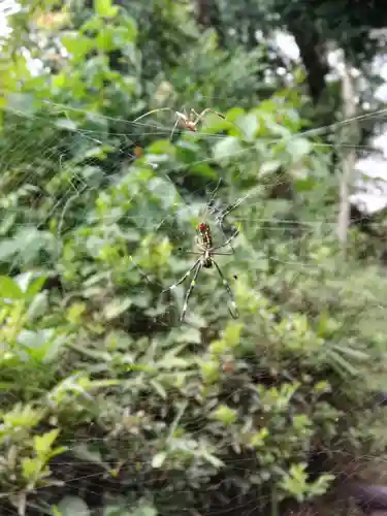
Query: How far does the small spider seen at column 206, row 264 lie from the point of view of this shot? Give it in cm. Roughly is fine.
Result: It's about 36 centimetres away.
